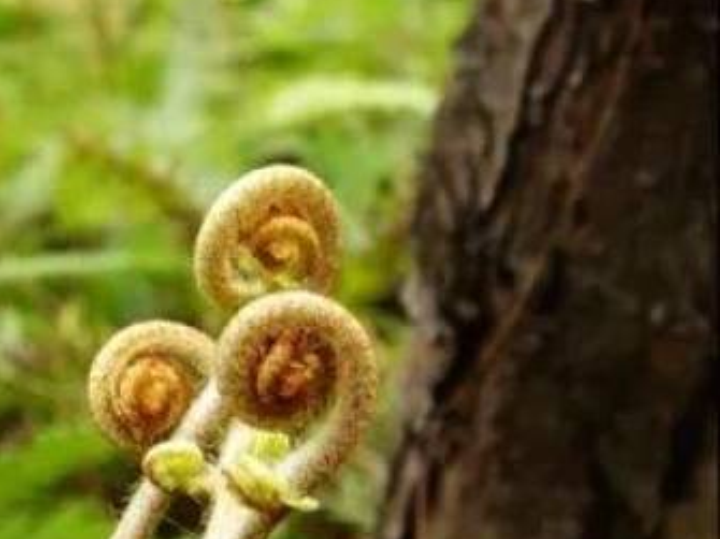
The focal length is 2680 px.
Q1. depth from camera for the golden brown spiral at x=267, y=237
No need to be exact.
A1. About 19 cm.

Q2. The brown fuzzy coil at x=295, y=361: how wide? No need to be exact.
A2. About 1 cm.

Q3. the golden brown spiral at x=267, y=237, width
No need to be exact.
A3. About 1 cm.

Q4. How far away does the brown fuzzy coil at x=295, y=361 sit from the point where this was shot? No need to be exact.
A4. About 18 cm.

